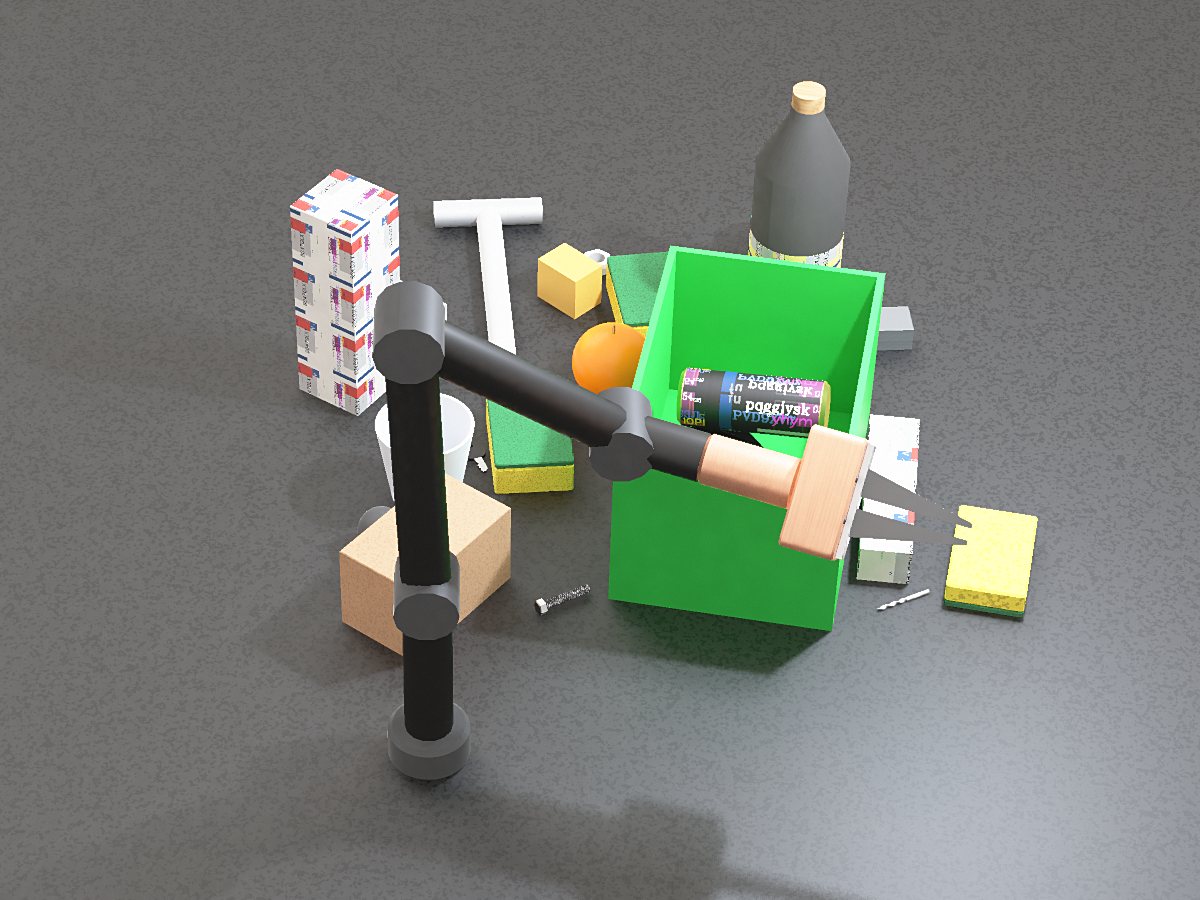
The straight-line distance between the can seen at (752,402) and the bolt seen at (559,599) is 25 cm.
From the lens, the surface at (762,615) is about 265 cm away.
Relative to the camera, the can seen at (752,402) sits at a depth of 269 cm.
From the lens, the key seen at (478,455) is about 280 cm away.
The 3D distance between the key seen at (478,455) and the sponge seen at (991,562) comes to 49 cm.
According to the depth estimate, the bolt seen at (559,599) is 265 cm from the camera.
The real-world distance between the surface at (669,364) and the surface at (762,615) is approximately 32 cm.
